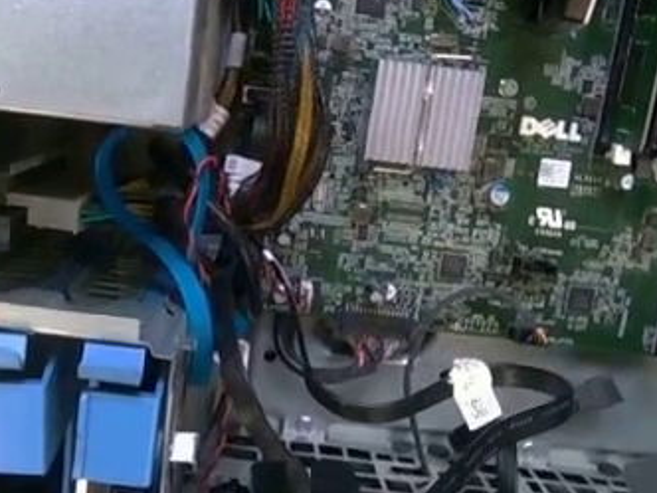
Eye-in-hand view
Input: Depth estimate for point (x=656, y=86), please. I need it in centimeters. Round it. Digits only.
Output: 30
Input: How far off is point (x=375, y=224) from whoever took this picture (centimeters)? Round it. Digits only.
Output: 34
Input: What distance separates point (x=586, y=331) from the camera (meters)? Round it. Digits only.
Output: 0.36
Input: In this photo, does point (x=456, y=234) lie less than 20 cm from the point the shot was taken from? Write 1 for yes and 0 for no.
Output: 0
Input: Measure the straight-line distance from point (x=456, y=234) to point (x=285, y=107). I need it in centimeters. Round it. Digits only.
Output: 12
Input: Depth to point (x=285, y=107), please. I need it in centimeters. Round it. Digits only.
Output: 25
